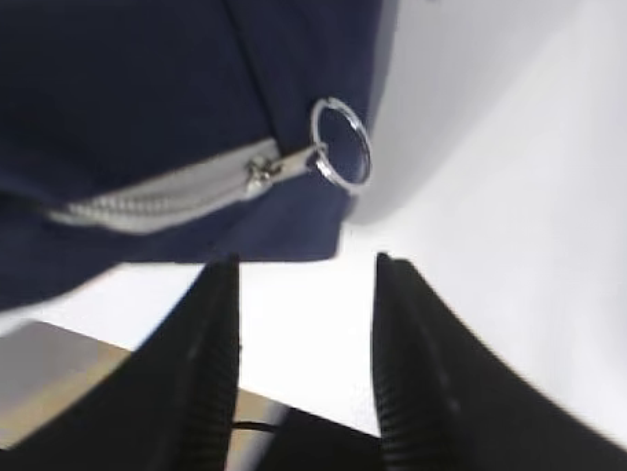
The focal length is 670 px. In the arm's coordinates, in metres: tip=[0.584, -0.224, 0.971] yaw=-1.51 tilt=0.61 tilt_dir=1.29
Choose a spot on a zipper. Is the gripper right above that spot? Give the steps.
Zipper: at (194, 192)
Where the gripper would land: (525, 150)
Gap right in the picture ~ -0.046 m
Gap up in the picture ~ 0.009 m, after correcting for the viewing angle (in raw pixels, the point is below the landing spot)
Picture right, in the arm's axes = (cos(yaw), sin(yaw)) = (cos(-1.51), sin(-1.51)) = (0.061, -0.998)
Picture up, in the arm's axes = (-sin(yaw), cos(yaw)) = (0.998, 0.061)
Move = gap right * picture right + gap up * picture up = -0.046 * (0.061, -0.998) + 0.009 * (0.998, 0.061) = (0.006, 0.046) m
Target = tip + move = (0.584, -0.224) + (0.006, 0.046) = (0.590, -0.178) m
Distance to move = sqrt(0.006**2 + 0.046**2) = 0.046 m
Lined up (within 0.02 m)? 0.046 >= 0.02, so no
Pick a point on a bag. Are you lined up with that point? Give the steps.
Bag: at (121, 54)
Where the gripper would land: (525, 150)
Gap right in the picture ~ -0.055 m
Gap up in the picture ~ 0.041 m
Picture right, in the arm's axes = (cos(yaw), sin(yaw)) = (cos(-1.51), sin(-1.51)) = (0.061, -0.998)
Picture up, in the arm's axes = (-sin(yaw), cos(yaw)) = (0.998, 0.061)
Move = gap right * picture right + gap up * picture up = -0.055 * (0.061, -0.998) + 0.041 * (0.998, 0.061) = (0.038, 0.057) m
Target = tip + move = (0.584, -0.224) + (0.038, 0.057) = (0.622, -0.167) m
Distance to move = sqrt(0.038**2 + 0.057**2) = 0.069 m
Lined up (within 0.02 m)? 0.069 >= 0.02, so no
